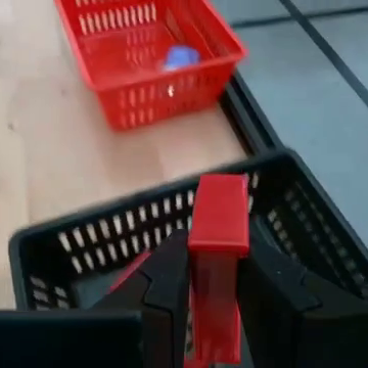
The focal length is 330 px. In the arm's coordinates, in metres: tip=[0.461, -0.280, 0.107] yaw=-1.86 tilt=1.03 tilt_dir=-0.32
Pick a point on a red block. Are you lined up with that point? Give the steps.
Red block: at (219, 219)
Spot straight below the gripper: (208, 243)
Offset right in the picture ≈ 0.000 m
Offset up in the picture ≈ -0.001 m
Picture right, in the arm's axes = (cos(yaw), sin(yaw)) = (cos(-1.86), sin(-1.86)) = (-0.285, -0.958)
Picture up, in the arm's axes = (-sin(yaw), cos(yaw)) = (0.958, -0.285)
Move = offset right · picture right + offset up · picture up = 0.000 · (-0.285, -0.958) + (-0.001) · (0.958, -0.285) = (-0.001, 0.000) m
New position = tip + move = (0.461, -0.280) + (-0.001, 0.000) = (0.460, -0.280) m
Distance to move = √((-0.001)² + 0.000²) = 0.001 m
Lined up (within 0.02 m)? 0.001 < 0.02, so yes
